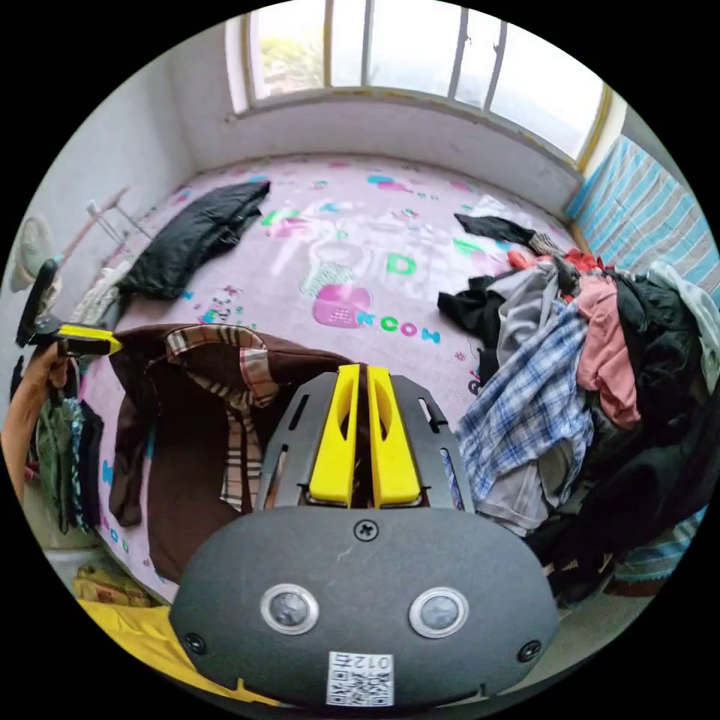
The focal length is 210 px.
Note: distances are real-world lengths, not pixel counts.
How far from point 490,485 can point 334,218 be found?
1.023m

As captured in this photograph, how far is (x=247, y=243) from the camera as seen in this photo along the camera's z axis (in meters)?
0.669

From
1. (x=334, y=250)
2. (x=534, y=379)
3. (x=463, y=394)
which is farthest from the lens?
(x=334, y=250)

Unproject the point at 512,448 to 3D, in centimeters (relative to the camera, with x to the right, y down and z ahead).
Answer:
(32.3, 17.5, 36.2)

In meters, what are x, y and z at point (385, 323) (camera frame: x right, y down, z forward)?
(0.064, -0.116, 0.554)

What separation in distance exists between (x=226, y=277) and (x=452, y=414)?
81.4 cm

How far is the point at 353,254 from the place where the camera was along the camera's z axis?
2.139ft

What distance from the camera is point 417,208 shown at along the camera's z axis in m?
0.814

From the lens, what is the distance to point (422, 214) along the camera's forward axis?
0.796 m

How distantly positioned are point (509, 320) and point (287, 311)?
0.577 meters

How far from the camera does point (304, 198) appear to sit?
2.678 ft

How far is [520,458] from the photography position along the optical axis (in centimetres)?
34.3

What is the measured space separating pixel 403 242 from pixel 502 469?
0.773 meters

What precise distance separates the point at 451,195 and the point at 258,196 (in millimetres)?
1069

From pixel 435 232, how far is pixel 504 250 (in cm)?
34.9

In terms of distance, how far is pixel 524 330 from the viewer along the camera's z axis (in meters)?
0.408

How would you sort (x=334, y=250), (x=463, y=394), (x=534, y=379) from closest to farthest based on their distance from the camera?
(x=534, y=379), (x=463, y=394), (x=334, y=250)

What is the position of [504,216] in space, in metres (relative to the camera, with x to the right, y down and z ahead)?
(0.818, -0.863, 0.853)

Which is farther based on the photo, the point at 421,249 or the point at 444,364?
the point at 421,249

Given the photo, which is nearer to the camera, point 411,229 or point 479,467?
point 479,467

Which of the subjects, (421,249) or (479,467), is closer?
(479,467)

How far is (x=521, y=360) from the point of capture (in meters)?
0.375

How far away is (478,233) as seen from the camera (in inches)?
30.31
